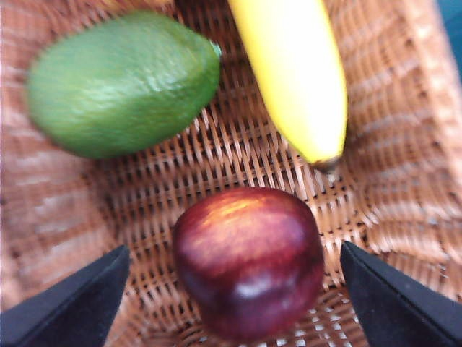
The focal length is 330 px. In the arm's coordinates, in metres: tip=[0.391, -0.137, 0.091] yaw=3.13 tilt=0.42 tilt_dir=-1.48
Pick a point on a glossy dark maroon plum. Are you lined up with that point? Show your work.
Glossy dark maroon plum: pixel (249, 262)
Where the gripper would land: (239, 252)
Gap right in the picture ≈ 0.004 m
Gap up in the picture ≈ -0.005 m
Picture right, in the arm's axes = (cos(yaw), sin(yaw)) = (cos(3.13), sin(3.13)) = (-1.000, 0.012)
Picture up, in the arm's axes = (-sin(yaw), cos(yaw)) = (-0.012, -1.000)
Move = gap right * picture right + gap up * picture up = 0.004 * (-1.000, 0.012) + (-0.005) * (-0.012, -1.000) = (-0.004, 0.005) m
Target = tip + move = (0.391, -0.137) + (-0.004, 0.005) = (0.387, -0.132) m
Distance to move = sqrt((-0.004)^2 + 0.005^2) = 0.006 m
Lined up (within 0.02 m)? 0.006 < 0.02, so yes
